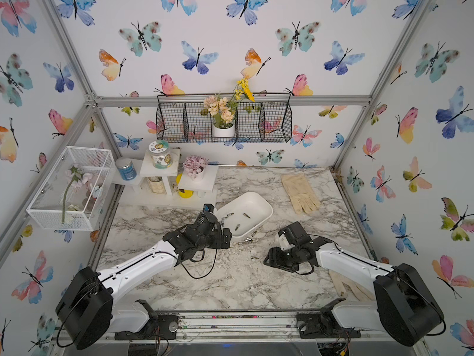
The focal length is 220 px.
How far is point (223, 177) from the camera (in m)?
1.194
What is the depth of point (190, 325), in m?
0.761
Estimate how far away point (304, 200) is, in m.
1.081
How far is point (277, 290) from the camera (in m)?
0.836
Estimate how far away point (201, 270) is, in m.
0.879
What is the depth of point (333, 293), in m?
0.827
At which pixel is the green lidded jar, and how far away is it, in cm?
(161, 156), 85.9 cm
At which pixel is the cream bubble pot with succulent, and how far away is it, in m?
(156, 184), 1.052 m
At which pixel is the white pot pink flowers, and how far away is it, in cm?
(195, 165), 88.5 cm
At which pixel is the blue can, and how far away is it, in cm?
(127, 171), 92.1 cm
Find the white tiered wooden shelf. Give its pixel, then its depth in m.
(171, 187), 1.070 m
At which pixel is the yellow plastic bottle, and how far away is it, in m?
(185, 194), 1.052 m
